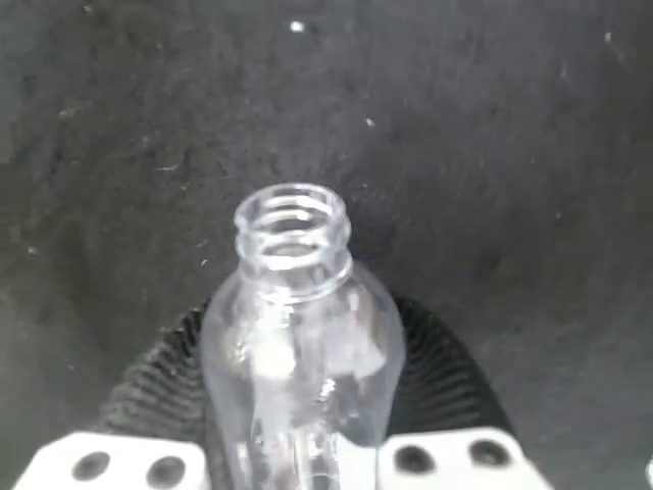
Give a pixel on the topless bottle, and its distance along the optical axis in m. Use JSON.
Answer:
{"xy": [293, 230], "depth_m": 0.115}

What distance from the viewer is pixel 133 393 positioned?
0.09m

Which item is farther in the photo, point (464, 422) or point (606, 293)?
point (606, 293)

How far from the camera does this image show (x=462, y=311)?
13.7 centimetres

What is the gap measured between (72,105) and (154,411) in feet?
0.25

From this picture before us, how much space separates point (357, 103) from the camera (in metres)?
0.11

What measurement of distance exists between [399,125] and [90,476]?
9.5 centimetres

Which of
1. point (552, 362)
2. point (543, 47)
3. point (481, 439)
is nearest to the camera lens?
point (481, 439)

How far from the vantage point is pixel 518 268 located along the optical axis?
12.9 centimetres

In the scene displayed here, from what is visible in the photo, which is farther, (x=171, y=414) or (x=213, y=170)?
(x=213, y=170)

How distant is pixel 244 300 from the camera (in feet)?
0.37

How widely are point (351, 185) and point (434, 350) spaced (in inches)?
1.81

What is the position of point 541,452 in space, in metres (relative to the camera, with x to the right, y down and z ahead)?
(0.077, 0.074, 0.163)

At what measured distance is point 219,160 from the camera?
11.9cm

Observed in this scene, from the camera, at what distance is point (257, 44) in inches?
4.19

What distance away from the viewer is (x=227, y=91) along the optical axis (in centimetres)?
11.1

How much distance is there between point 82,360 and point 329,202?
0.10 m

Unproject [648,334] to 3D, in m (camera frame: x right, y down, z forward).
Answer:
(0.098, 0.028, 0.138)
